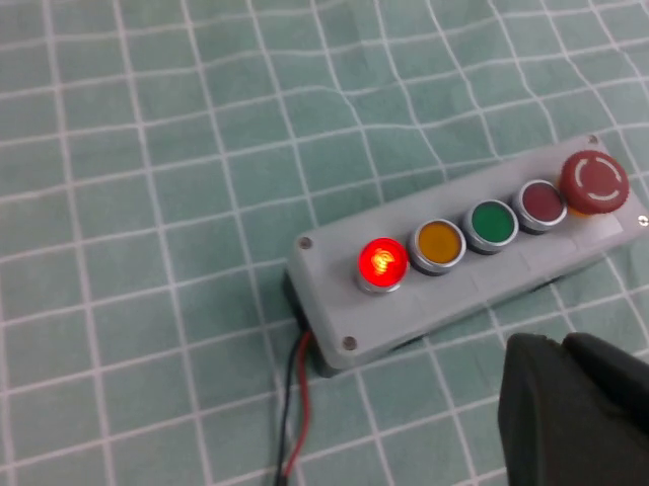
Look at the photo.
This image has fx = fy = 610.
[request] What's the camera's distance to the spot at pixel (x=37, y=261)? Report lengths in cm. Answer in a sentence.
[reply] It's roughly 36.5cm from the lens.
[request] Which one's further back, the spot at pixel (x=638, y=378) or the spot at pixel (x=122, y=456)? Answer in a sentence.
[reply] The spot at pixel (x=122, y=456) is more distant.
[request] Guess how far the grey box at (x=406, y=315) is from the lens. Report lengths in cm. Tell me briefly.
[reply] Somewhere near 31.0cm.
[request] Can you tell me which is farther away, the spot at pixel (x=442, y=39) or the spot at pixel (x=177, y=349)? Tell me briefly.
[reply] Probably the spot at pixel (x=442, y=39).
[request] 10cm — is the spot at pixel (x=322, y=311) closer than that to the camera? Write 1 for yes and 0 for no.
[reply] 0
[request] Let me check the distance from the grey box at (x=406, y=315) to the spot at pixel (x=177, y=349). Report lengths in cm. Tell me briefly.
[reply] Best guess: 13.5cm.
